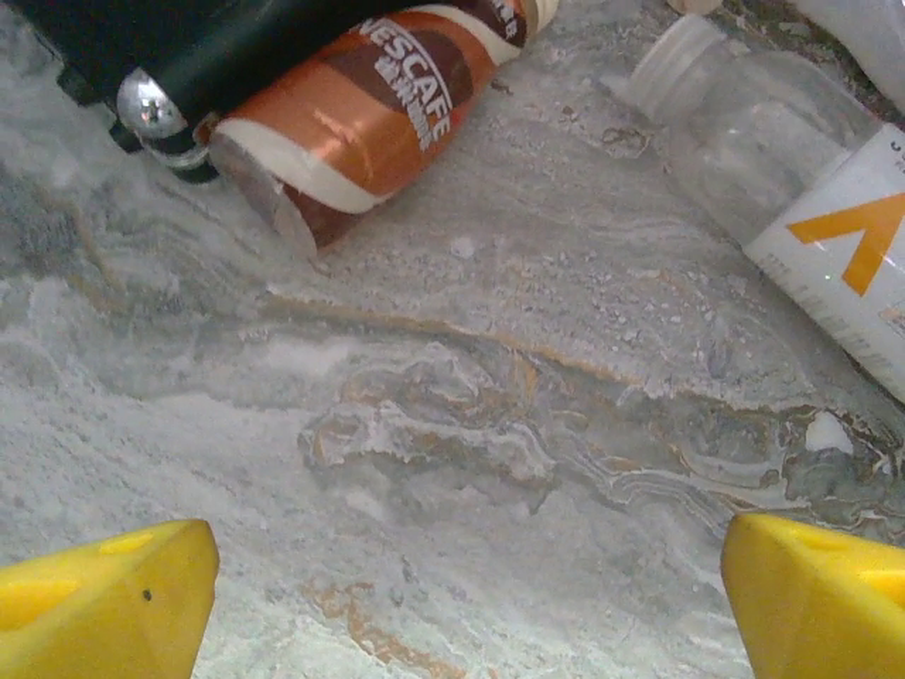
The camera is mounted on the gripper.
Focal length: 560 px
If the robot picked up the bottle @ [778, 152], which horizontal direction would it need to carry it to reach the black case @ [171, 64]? left
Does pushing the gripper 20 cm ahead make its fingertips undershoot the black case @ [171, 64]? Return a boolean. false
